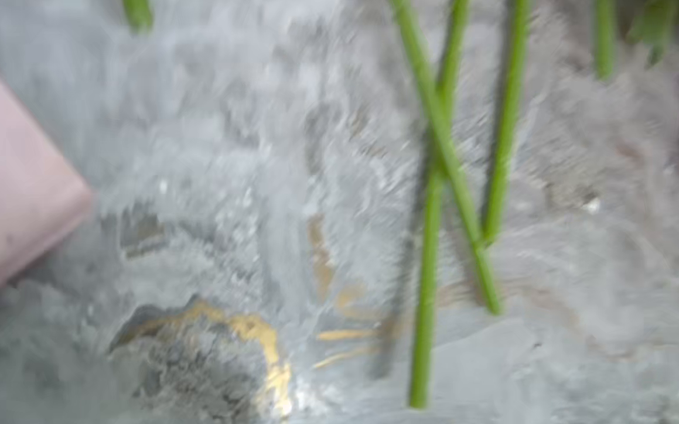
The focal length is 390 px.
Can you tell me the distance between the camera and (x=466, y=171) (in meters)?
0.156

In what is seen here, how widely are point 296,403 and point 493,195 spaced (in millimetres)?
101

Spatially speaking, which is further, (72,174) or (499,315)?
(499,315)

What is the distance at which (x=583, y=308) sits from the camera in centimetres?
19.4

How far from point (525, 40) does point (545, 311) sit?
106 mm

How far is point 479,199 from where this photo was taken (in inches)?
6.24

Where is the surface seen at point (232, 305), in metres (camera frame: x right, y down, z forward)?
(-0.030, 0.024, 0.105)

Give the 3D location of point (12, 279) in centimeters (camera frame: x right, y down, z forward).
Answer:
(-7.2, 1.4, 7.9)

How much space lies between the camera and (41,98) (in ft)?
0.276

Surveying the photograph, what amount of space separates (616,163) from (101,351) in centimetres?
23.6

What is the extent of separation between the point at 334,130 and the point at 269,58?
0.028 m

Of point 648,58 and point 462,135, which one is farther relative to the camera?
point 648,58

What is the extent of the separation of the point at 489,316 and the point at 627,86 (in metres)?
0.143

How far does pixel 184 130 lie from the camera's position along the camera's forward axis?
10.1cm

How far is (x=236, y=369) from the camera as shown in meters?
0.105

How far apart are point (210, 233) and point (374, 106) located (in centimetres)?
6.7

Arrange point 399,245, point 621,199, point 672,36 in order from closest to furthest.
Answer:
point 399,245 → point 621,199 → point 672,36

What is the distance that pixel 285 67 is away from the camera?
0.118 meters

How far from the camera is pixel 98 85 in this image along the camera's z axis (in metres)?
0.091

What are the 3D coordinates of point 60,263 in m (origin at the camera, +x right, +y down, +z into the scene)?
(-0.065, 0.011, 0.084)

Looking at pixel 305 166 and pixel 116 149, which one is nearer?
pixel 116 149

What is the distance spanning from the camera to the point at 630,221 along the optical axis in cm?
21.8

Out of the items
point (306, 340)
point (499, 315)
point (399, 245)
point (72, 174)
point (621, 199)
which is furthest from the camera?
point (621, 199)
